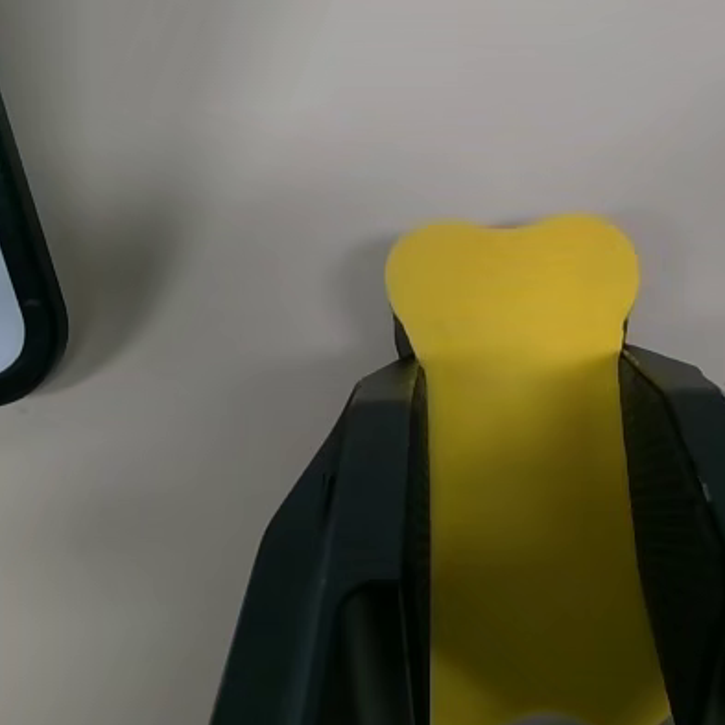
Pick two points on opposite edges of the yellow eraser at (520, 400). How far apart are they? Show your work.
Physical size ~ 6.0 cm
Endpoints: (508, 228), (543, 712)
Apparent size = sqrt((543 - 508)**2 + (712 - 228)**2) = 485 px
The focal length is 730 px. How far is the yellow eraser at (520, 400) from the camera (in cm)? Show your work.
Depth = focal length * physical size / apparent size = 730 * 6.0 / 485 = 9.0 cm
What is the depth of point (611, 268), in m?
0.099
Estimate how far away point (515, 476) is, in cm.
9.0
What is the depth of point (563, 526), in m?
0.088
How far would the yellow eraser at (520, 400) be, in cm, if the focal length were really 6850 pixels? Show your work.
Depth = focal length * physical size / apparent size = 6850 * 6.0 / 485 = 84.7 cm
